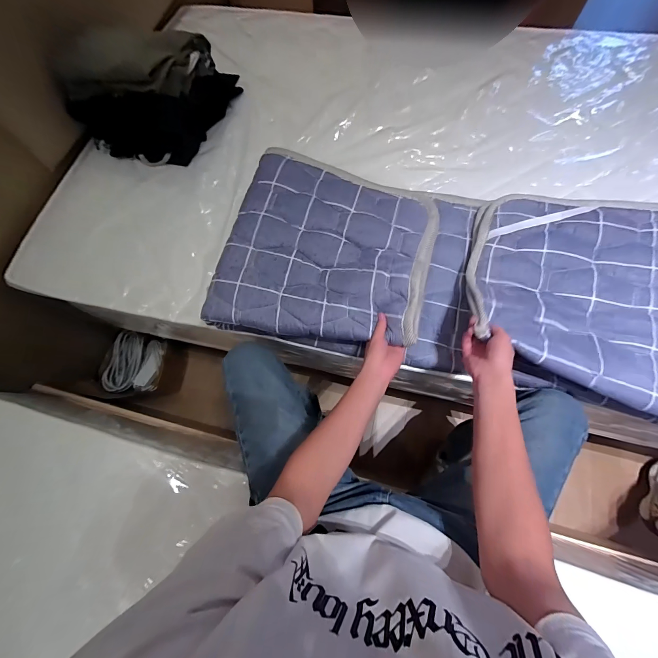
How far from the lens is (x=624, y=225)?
1.972ft

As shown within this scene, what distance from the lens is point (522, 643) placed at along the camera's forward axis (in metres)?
0.25

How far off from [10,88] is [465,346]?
1.45 metres

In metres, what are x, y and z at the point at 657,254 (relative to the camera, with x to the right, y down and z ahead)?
(0.615, -0.140, 0.578)

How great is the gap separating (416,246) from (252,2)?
147.1 cm

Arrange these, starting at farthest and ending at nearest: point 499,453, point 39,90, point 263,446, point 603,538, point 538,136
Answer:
point 39,90 > point 603,538 > point 538,136 > point 263,446 > point 499,453

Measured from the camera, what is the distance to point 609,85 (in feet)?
2.76

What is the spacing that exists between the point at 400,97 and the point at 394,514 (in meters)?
1.01

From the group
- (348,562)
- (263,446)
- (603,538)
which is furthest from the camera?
(603,538)

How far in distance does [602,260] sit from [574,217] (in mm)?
102

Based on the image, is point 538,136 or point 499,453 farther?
point 538,136

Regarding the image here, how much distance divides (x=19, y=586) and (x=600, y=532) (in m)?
1.40

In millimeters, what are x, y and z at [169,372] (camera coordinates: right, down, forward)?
(-561, 152, 1080)

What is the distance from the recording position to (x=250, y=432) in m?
0.56

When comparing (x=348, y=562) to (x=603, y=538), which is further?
(x=603, y=538)

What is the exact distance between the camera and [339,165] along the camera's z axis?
81.8 centimetres

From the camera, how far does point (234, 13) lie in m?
1.09

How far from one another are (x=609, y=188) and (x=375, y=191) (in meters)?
0.56

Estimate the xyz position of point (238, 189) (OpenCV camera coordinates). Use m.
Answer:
(-0.232, -0.357, 0.790)

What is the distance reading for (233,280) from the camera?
626mm

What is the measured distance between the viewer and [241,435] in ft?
1.85

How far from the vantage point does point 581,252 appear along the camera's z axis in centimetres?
61.1
